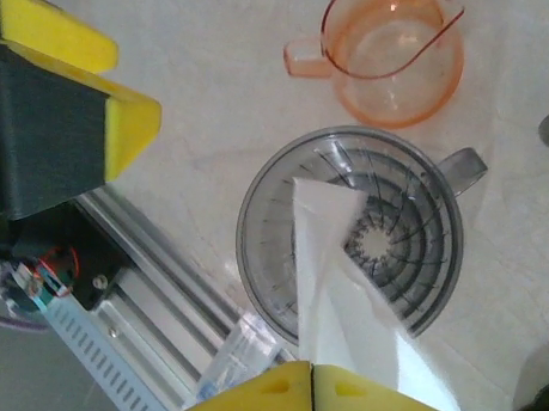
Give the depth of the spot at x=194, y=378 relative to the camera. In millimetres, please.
About 432 mm.
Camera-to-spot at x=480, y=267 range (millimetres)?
Looks like 342 mm.
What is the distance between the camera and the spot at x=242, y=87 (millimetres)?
About 440 mm.
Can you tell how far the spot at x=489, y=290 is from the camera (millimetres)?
Close to 338 mm.
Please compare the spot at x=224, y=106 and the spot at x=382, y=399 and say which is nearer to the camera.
The spot at x=382, y=399 is closest.
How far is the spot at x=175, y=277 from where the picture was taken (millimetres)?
The spot at x=175, y=277 sits about 450 mm away.
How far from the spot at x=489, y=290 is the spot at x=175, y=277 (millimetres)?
Estimated: 277 mm.
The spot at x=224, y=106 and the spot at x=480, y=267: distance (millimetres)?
265 mm
